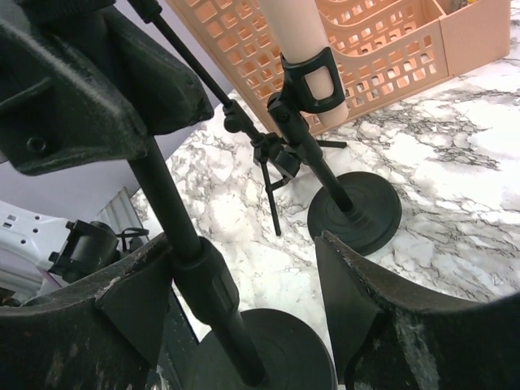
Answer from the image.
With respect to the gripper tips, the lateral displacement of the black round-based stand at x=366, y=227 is 12.1cm to the right.
